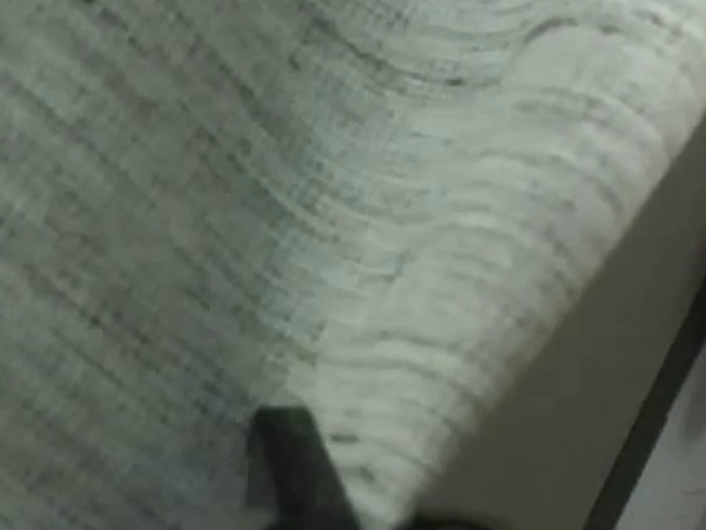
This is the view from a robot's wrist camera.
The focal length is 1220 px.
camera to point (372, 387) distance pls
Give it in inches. 6.6 in.
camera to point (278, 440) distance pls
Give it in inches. 6.1 in.
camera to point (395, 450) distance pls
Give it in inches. 6.3 in.
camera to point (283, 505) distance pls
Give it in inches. 5.4 in.
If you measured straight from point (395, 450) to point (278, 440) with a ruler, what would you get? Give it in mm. 15 mm.
